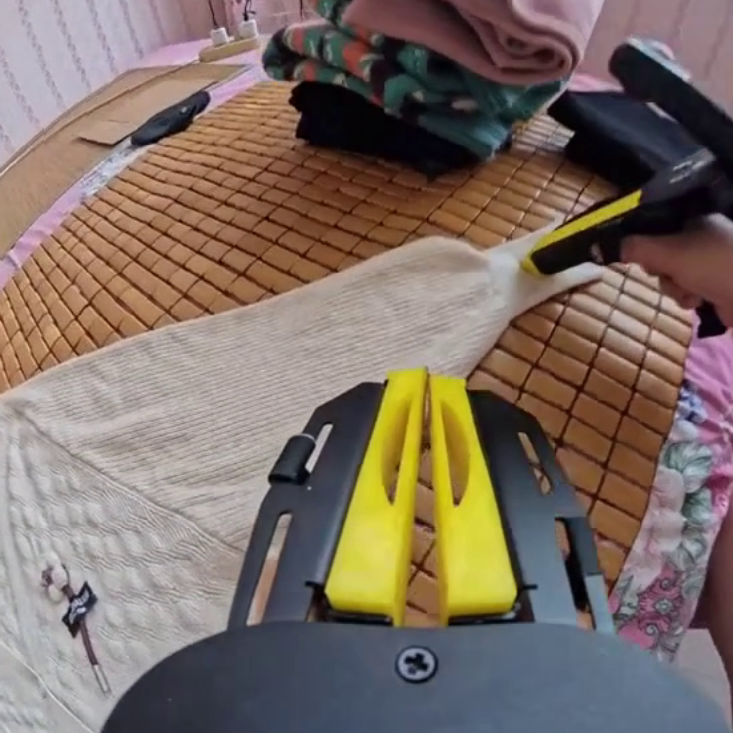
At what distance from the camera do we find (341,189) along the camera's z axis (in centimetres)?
38.1

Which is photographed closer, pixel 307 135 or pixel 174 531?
pixel 174 531

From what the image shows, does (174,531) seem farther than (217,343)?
No

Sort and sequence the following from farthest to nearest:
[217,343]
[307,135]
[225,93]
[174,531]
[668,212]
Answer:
1. [225,93]
2. [307,135]
3. [217,343]
4. [174,531]
5. [668,212]

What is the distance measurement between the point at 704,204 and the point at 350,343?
25.5 centimetres

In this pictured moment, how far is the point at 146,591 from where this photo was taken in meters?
0.21

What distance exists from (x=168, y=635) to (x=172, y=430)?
14.7 cm

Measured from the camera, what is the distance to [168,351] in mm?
305

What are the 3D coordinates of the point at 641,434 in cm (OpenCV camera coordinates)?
(19.3, 4.9, 21.5)

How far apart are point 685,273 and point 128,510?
413mm

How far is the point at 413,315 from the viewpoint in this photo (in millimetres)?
288

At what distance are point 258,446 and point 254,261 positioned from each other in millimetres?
180

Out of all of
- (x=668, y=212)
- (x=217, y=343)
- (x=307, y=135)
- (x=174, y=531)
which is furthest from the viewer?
(x=307, y=135)

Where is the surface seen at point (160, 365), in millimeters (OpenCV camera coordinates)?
(-178, -2, 299)

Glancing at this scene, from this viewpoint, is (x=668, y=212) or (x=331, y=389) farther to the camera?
(x=331, y=389)

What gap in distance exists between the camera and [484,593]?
58 mm

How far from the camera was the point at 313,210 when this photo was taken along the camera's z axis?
36.8cm

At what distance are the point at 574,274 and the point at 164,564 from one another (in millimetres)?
387

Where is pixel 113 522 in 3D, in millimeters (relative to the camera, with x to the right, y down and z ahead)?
(-199, 115, 241)

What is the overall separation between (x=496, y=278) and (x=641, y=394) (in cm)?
14.9

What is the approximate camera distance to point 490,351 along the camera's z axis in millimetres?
262

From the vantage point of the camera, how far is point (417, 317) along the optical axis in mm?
287

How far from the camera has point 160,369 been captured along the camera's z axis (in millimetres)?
297
